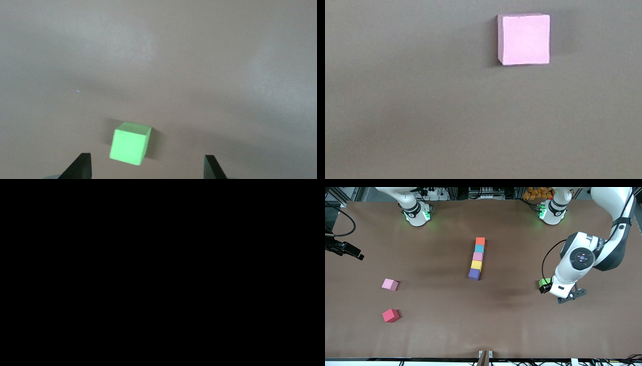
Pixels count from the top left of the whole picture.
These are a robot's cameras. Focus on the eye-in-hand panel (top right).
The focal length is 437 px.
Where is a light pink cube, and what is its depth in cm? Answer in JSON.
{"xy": [525, 38], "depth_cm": 56.4}
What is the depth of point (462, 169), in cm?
63.9
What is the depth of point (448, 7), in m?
0.612
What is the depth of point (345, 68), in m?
0.630
